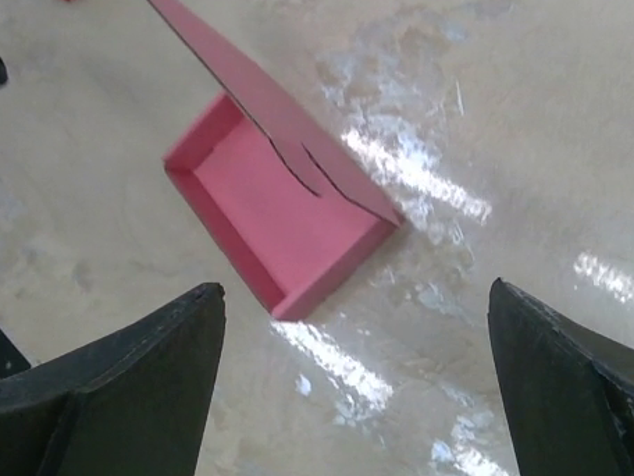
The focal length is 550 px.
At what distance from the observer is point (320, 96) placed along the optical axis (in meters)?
0.319

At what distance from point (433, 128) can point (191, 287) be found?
0.556 feet

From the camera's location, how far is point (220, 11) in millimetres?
370

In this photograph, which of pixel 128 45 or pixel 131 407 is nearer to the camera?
pixel 131 407

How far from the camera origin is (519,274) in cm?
24.8

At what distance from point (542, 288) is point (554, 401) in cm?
15.8

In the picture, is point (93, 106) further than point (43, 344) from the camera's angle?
Yes

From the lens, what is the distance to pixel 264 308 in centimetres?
29.0

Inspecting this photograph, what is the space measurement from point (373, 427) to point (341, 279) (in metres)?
0.076

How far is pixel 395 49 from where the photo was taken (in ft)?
0.990

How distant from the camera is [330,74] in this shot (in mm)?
319

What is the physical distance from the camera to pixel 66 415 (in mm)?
73

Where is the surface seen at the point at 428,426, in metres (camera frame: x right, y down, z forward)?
(0.053, 0.088, 0.254)

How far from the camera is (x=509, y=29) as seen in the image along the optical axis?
0.273m

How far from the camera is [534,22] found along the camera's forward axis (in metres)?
0.267

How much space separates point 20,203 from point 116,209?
3.96 inches

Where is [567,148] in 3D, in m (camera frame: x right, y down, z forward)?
(0.118, -0.042, 0.248)

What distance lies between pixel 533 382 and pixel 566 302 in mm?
145

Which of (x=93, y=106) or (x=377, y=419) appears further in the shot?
(x=93, y=106)

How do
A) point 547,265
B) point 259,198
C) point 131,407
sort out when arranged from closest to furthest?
point 131,407 → point 547,265 → point 259,198

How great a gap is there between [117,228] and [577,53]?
296 mm

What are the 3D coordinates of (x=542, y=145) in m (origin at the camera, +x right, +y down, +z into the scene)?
(0.108, -0.044, 0.254)

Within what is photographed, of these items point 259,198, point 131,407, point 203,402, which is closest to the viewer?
point 131,407
